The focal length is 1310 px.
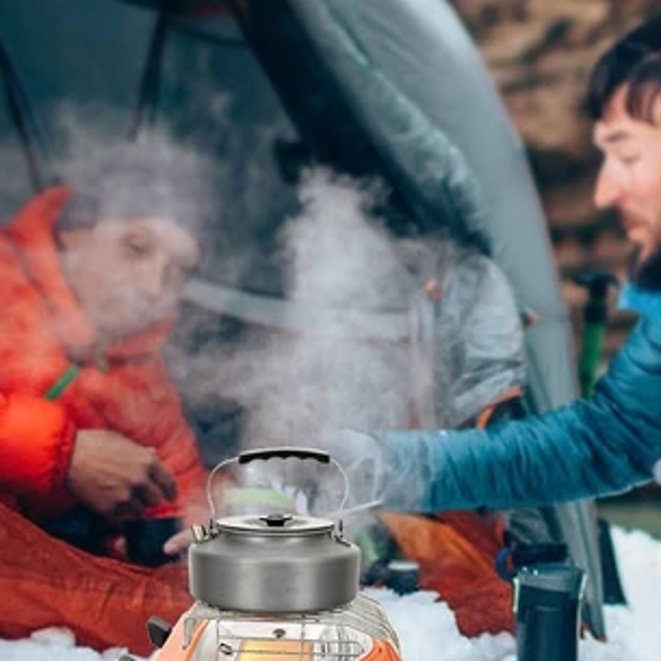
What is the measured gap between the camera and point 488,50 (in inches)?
257

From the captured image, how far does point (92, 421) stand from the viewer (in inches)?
101

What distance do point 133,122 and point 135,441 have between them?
1.11 m

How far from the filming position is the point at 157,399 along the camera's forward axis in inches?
105

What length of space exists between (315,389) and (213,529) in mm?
1454

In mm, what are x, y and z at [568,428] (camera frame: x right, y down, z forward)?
(339, 139, 1860)

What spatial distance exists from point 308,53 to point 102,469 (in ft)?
3.06

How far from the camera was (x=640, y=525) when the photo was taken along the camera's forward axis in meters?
4.07

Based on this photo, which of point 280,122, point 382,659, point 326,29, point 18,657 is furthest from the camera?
point 280,122

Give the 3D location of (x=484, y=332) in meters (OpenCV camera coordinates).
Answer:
(0.28, 0.00, 2.36)

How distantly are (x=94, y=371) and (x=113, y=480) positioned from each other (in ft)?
1.31

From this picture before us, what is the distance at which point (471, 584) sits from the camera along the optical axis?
225 centimetres

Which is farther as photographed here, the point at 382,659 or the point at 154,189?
the point at 154,189

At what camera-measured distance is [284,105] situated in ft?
9.25

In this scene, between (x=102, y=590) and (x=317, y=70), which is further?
(x=317, y=70)

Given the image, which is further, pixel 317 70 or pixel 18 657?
pixel 317 70

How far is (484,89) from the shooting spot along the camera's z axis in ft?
9.95

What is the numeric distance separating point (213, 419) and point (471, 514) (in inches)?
23.5

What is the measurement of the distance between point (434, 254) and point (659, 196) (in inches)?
31.1

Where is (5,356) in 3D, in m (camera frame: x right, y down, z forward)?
(-0.61, 0.05, 2.51)

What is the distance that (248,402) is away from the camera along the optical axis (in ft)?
9.09

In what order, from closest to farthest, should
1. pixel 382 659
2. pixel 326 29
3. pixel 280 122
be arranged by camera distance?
pixel 382 659 → pixel 326 29 → pixel 280 122

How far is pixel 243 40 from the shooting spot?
308 cm
